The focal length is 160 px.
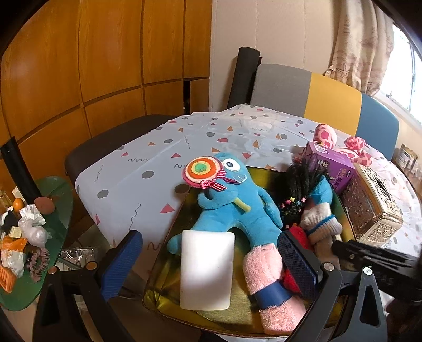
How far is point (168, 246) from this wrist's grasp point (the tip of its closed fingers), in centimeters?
8.5

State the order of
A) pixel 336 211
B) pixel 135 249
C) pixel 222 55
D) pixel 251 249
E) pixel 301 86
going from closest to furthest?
pixel 135 249 → pixel 251 249 → pixel 336 211 → pixel 301 86 → pixel 222 55

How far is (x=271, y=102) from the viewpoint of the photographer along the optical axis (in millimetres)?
903

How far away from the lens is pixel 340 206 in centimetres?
22.5

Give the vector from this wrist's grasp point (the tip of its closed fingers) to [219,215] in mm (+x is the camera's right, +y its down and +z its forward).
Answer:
(13, 8, 81)

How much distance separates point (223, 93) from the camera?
131.9cm

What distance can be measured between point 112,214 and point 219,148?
33.4 cm

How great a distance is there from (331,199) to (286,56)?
1.22 m

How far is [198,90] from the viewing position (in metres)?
1.21

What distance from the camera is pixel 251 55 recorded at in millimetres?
885

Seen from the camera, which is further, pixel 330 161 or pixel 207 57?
pixel 207 57

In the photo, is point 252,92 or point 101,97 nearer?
point 101,97

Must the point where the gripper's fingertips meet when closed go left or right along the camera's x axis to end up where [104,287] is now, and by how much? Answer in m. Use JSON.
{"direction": "left", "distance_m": 0.049}

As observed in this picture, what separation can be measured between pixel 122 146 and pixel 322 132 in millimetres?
627

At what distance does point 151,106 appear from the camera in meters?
0.90

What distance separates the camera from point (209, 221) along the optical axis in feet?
0.68

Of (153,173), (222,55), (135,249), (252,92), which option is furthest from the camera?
(222,55)

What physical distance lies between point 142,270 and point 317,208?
26.6 centimetres

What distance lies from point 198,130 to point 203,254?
480 millimetres

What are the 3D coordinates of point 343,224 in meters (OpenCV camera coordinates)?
(0.231, 0.071, 0.202)

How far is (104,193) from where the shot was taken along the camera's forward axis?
310 millimetres

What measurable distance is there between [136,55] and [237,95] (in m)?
0.77

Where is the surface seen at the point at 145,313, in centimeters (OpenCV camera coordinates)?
(-29.5, 60.1, 52.1)

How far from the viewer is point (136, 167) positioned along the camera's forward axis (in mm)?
391

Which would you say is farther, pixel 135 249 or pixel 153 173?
pixel 153 173

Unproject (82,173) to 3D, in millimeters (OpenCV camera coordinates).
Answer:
(-371, -29, 368)

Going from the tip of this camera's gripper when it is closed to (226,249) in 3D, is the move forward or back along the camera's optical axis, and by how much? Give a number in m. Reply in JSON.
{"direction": "forward", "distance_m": 0.031}
